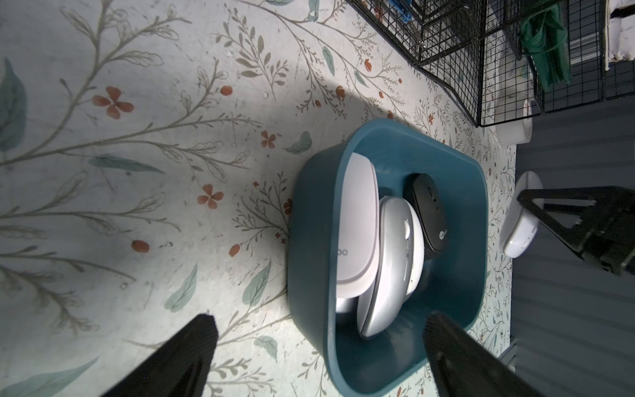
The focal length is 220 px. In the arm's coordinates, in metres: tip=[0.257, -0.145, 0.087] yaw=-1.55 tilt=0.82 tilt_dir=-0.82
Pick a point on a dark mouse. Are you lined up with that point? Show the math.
Dark mouse: pixel (420, 192)
Where the gripper would land if lowered vertically: (249, 280)
Offset right in the picture ≈ 0.191 m
Offset up in the picture ≈ 0.062 m
Picture right, in the arm's axes = (cos(yaw), sin(yaw)) = (cos(-1.55), sin(-1.55)) = (0.021, -1.000)
Picture up, in the arm's axes = (-sin(yaw), cos(yaw)) = (1.000, 0.021)
Move = offset right × picture right + offset up × picture up = 0.191 × (0.021, -1.000) + 0.062 × (1.000, 0.021) = (0.066, -0.190) m
New position = tip + move = (0.257, -0.145) + (0.066, -0.190) = (0.323, -0.335) m
Distance to move = √(0.066² + (-0.190)²) = 0.201 m
Lined up (within 0.02 m)? 0.201 ≥ 0.02, so no
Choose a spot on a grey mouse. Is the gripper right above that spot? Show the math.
Grey mouse: pixel (380, 302)
Where the gripper would land if lowered vertically: (249, 280)
Offset right in the picture ≈ 0.081 m
Offset up in the picture ≈ -0.020 m
Picture right, in the arm's axes = (cos(yaw), sin(yaw)) = (cos(-1.55), sin(-1.55)) = (0.021, -1.000)
Picture up, in the arm's axes = (-sin(yaw), cos(yaw)) = (1.000, 0.021)
Move = offset right × picture right + offset up × picture up = 0.081 × (0.021, -1.000) + (-0.020) × (1.000, 0.021) = (-0.018, -0.081) m
New position = tip + move = (0.257, -0.145) + (-0.018, -0.081) = (0.239, -0.226) m
Distance to move = √((-0.018)² + (-0.081)²) = 0.083 m
Lined up (within 0.02 m)? 0.083 ≥ 0.02, so no
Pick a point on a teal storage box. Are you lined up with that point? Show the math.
Teal storage box: pixel (369, 367)
Where the gripper would land if lowered vertically: (249, 280)
Offset right in the picture ≈ 0.067 m
Offset up in the picture ≈ -0.057 m
Picture right, in the arm's axes = (cos(yaw), sin(yaw)) = (cos(-1.55), sin(-1.55)) = (0.021, -1.000)
Picture up, in the arm's axes = (-sin(yaw), cos(yaw)) = (1.000, 0.021)
Move = offset right × picture right + offset up × picture up = 0.067 × (0.021, -1.000) + (-0.057) × (1.000, 0.021) = (-0.056, -0.068) m
New position = tip + move = (0.257, -0.145) + (-0.056, -0.068) = (0.201, -0.213) m
Distance to move = √((-0.056)² + (-0.068)²) = 0.088 m
Lined up (within 0.02 m)? 0.088 ≥ 0.02, so no
